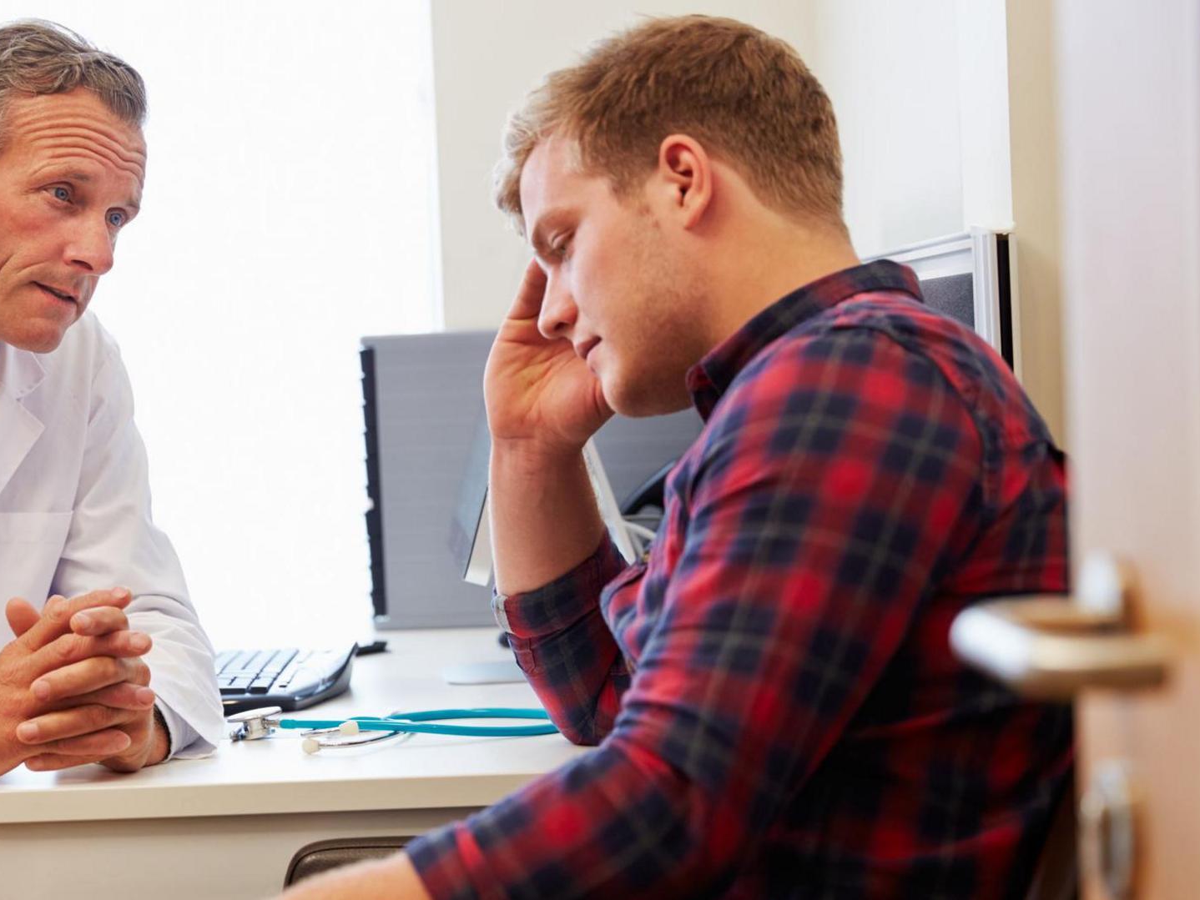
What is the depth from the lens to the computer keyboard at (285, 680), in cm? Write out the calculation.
Edges: (216, 680), (352, 670)
Physical span parallel to the image plane ~ 15.3 cm
Span in the image = sqrt((352 - 216)**2 + (680 - 670)**2) = 136 px
Focal length ~ 1400 px
Depth = focal length * physical span / span in the image = 1400 * 15.3 / 136 = 157.5 cm
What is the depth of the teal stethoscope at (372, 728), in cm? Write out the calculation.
Edges: (231, 730), (557, 730)
Physical span parallel to the image plane ~ 29.5 cm
Span in the image = 557 - 231 = 326 px
Depth = focal length * physical span / span in the image = 1400 * 29.5 / 326 = 126.7 cm
